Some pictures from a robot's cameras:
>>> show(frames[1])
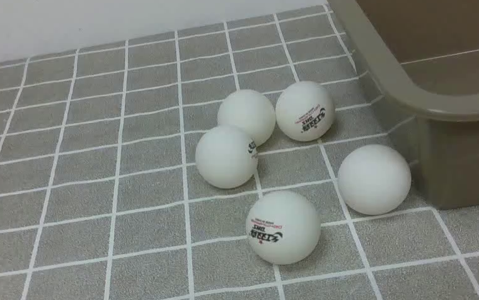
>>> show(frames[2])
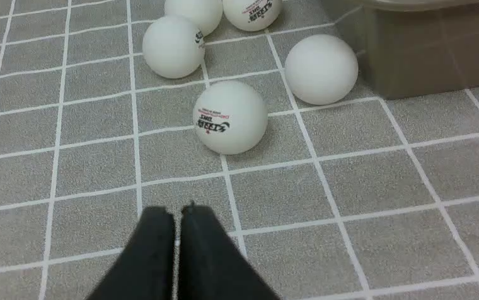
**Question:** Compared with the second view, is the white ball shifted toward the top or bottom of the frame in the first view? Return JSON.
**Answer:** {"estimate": "bottom"}

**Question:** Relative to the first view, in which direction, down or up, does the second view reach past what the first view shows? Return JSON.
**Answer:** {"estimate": "down"}

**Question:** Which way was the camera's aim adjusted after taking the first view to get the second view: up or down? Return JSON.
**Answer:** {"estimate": "down"}

